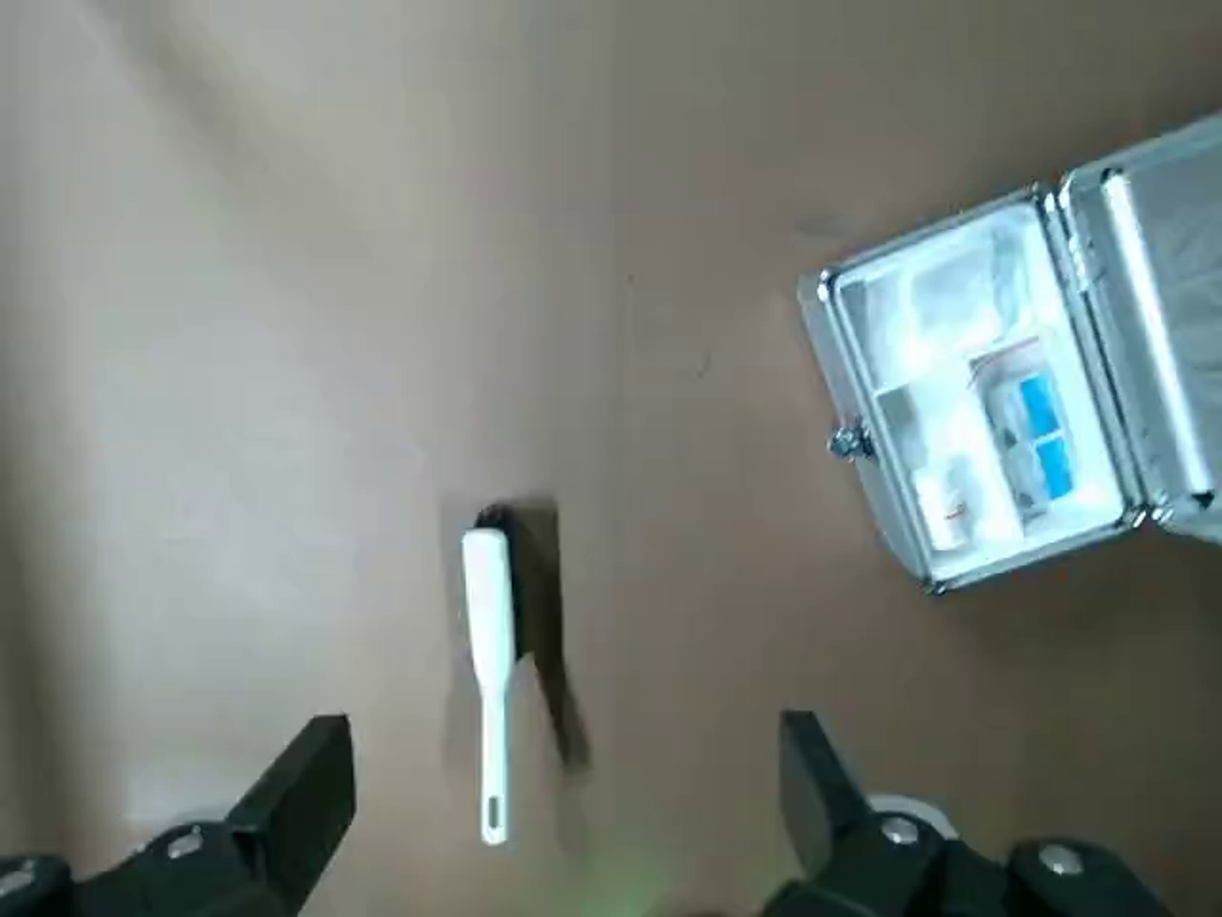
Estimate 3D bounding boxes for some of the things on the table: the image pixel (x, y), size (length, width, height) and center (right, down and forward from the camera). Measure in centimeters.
white brush: [485, 558], [27.4, 3.8, 8.4], [-10.0, 19.2, 65.9] cm

